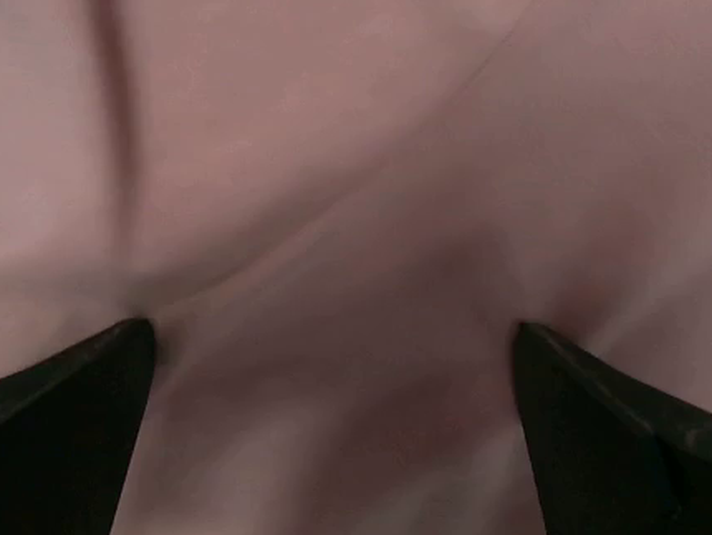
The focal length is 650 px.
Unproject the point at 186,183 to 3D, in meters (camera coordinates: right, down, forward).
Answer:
(-0.038, -0.019, 0.145)

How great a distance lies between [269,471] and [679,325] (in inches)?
3.96

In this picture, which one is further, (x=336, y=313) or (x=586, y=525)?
(x=336, y=313)

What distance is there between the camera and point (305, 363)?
0.151 m

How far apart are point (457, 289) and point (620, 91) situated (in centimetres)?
5.4

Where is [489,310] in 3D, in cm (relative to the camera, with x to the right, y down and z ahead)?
(3.0, 1.0, 14.6)

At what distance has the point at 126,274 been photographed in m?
0.146

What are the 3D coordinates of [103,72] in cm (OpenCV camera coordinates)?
(-5.7, -4.4, 14.5)

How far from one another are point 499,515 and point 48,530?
99 millimetres

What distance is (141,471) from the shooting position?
0.520ft

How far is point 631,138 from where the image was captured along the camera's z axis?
0.449ft

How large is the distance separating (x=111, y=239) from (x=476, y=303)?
82mm

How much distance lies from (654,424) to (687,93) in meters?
0.080

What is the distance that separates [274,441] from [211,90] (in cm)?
8.4

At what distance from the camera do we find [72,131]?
0.477ft

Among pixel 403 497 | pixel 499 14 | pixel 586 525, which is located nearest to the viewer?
pixel 586 525

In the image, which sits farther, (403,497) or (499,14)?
(403,497)

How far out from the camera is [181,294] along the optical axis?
0.150 metres

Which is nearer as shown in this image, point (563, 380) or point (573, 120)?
point (563, 380)

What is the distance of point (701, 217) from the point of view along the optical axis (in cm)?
13.8

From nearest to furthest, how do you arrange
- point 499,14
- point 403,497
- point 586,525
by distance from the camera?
point 586,525, point 499,14, point 403,497

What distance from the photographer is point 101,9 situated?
0.144 metres

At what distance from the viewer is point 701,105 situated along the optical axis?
0.134 m
